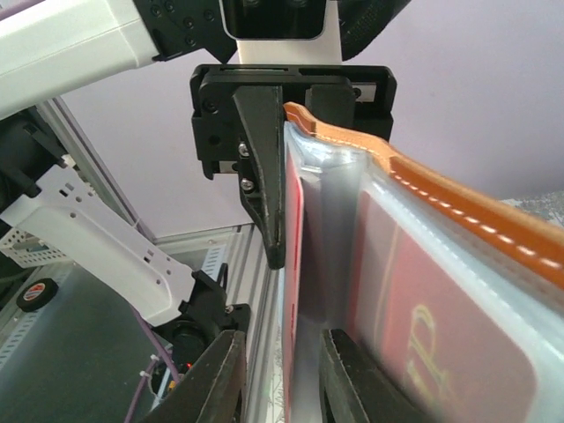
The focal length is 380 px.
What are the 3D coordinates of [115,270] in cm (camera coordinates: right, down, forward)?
(-17.2, 6.0, 38.6)

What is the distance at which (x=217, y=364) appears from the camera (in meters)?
0.073

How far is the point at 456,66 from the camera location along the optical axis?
1.783 ft

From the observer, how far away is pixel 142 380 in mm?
535

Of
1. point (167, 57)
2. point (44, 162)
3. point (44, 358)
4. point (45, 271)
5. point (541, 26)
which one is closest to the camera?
point (167, 57)

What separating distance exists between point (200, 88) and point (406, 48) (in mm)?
453

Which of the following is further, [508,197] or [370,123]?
[508,197]

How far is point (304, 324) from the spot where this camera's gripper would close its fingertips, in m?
0.009

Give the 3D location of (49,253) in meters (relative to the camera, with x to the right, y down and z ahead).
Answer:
(-0.525, 0.095, 0.846)

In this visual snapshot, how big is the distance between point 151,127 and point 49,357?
0.432 m

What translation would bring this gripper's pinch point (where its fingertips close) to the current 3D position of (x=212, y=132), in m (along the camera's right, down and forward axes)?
(-0.036, -0.074, 0.094)

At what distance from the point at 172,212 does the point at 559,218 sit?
0.677m

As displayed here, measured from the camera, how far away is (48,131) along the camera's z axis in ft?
1.199

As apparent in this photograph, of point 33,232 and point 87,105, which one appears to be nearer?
point 33,232

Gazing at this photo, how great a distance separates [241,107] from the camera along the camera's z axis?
163 mm

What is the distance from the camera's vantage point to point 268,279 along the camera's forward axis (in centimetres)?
63.9

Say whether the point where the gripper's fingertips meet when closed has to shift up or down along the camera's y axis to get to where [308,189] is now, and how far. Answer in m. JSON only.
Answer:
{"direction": "up", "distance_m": 0.040}

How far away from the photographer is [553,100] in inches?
21.92

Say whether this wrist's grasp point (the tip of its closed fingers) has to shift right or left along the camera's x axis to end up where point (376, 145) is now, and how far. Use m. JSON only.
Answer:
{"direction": "right", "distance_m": 0.019}

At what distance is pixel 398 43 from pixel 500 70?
151 millimetres

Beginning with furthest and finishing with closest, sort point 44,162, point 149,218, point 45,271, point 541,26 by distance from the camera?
1. point 45,271
2. point 149,218
3. point 541,26
4. point 44,162

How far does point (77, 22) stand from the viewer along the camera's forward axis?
242 mm

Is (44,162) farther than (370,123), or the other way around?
(44,162)

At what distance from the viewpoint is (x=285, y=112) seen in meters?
0.162

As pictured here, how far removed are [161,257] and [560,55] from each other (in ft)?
1.942

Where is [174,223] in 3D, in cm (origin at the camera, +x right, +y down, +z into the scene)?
(-22.9, 2.5, 79.9)

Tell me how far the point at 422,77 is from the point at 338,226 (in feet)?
1.800
